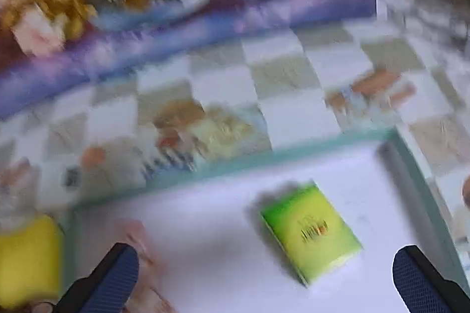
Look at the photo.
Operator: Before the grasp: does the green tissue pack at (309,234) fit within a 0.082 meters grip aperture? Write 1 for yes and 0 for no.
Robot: 1
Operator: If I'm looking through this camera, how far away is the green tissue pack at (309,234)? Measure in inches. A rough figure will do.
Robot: 8 inches
